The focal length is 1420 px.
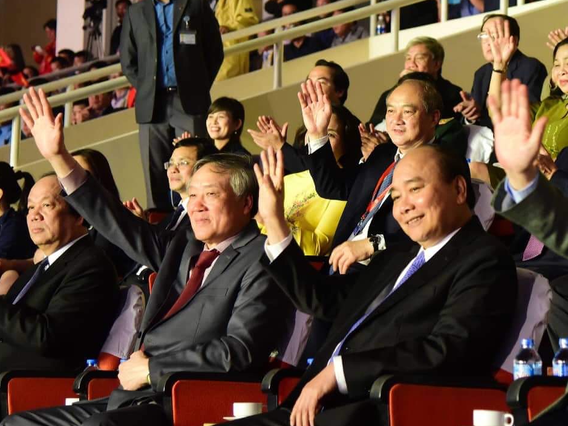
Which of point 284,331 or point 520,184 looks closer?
point 520,184

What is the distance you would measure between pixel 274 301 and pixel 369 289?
17.9 inches

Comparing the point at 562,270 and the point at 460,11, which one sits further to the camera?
the point at 460,11

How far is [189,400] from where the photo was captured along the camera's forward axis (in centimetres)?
413

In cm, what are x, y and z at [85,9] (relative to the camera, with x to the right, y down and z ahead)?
(-223, -228, 1602)

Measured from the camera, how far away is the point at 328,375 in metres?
3.70

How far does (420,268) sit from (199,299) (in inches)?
37.4

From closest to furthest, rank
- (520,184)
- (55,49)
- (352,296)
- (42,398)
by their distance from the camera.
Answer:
(520,184), (352,296), (42,398), (55,49)

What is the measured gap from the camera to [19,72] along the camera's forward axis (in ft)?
46.7

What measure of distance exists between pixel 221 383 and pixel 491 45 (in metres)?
3.25

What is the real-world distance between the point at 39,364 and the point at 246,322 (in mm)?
1026

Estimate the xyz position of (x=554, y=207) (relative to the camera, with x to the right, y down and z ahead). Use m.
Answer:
(0.62, -0.01, 3.24)

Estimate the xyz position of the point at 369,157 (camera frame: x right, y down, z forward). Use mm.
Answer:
(326, -212, 5369)

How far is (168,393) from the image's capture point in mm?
4151

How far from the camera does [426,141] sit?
17.0 ft

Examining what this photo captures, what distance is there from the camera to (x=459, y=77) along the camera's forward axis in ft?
32.8

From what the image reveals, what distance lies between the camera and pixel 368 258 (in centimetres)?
460

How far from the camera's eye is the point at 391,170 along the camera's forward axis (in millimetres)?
5101

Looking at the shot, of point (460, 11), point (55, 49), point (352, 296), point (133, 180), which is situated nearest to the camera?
point (352, 296)

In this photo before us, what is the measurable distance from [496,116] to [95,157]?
139 inches

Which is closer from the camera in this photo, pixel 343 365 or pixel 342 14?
pixel 343 365

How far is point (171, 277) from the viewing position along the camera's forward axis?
4.74 m

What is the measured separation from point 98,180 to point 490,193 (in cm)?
218
